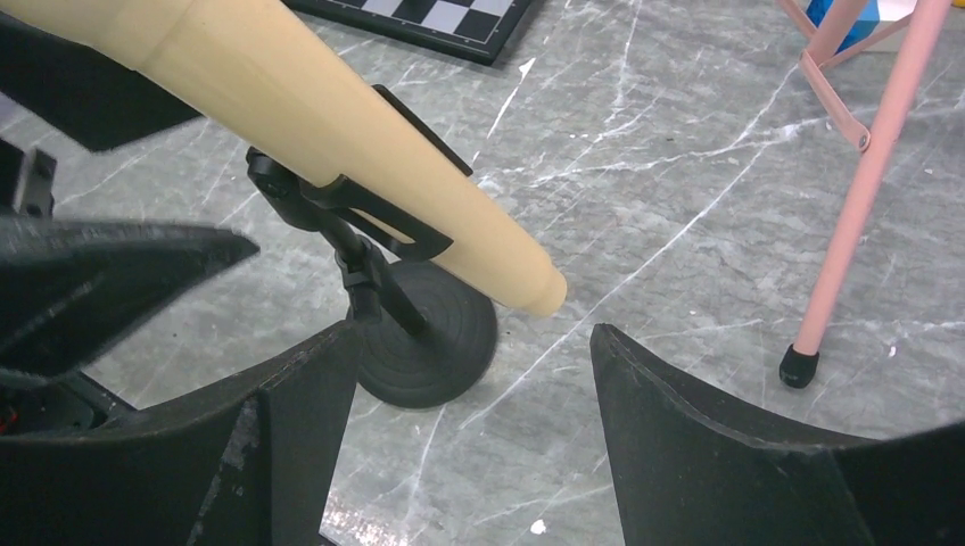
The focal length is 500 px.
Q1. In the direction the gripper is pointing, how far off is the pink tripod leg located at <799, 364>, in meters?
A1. Around 0.075 m.

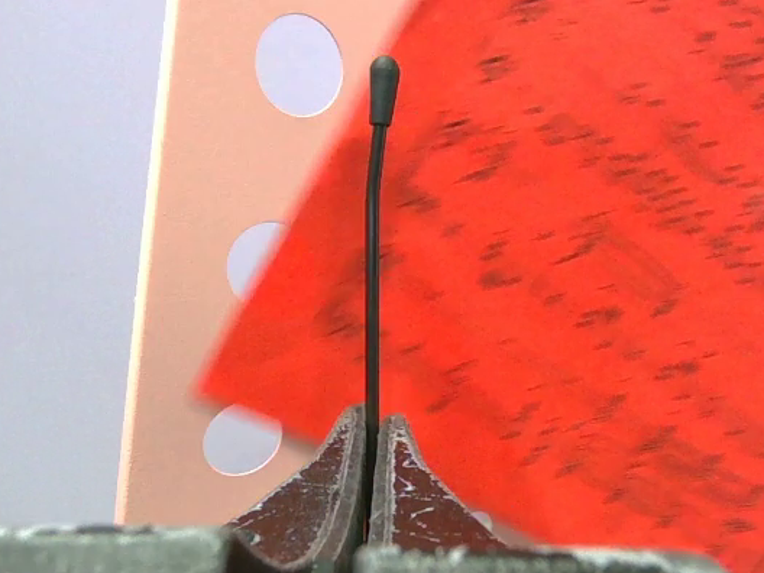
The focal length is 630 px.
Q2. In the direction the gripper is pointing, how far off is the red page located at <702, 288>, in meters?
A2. Around 0.049 m.

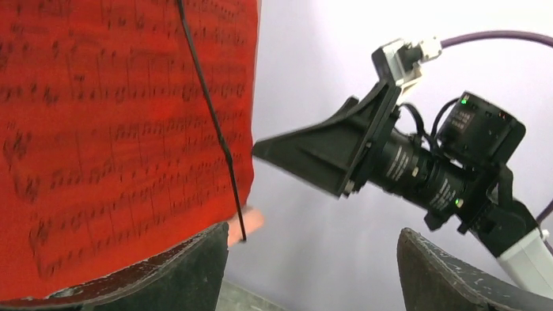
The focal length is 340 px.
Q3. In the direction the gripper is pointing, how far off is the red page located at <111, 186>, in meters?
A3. Around 0.044 m.

